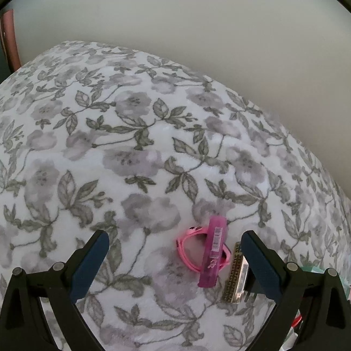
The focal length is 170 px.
- what depth is the magenta tube at (214, 254) at
In millimeters, please.
- about 155 mm
- How far is the floral blanket at (126, 162) from where the picture was taken in millimeters?
- about 200 mm
- Which of these two is further from the camera: point (150, 280), point (218, 191)?
- point (218, 191)
- At what distance from the camera does point (103, 244) appear in millimeters?
- about 96 mm
